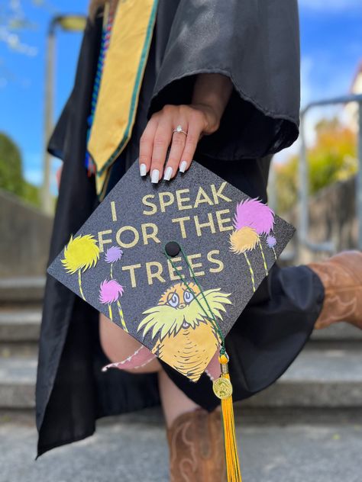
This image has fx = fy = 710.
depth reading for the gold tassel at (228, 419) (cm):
91.4
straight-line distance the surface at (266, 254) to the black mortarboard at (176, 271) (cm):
12.0
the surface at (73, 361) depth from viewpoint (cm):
119.4
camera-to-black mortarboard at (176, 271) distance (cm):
91.6
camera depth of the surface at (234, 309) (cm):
90.8
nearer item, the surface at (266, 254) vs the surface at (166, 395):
surface at (266, 254)
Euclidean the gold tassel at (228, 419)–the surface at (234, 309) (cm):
14.4
